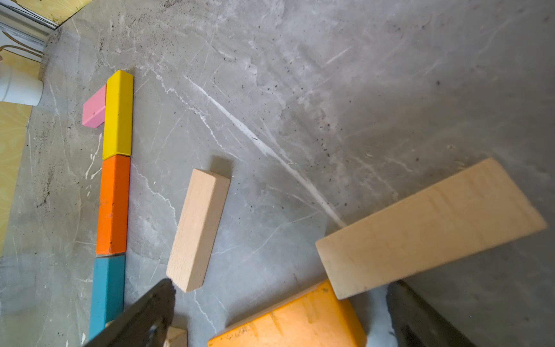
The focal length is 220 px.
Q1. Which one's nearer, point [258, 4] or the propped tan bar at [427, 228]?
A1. propped tan bar at [427, 228]

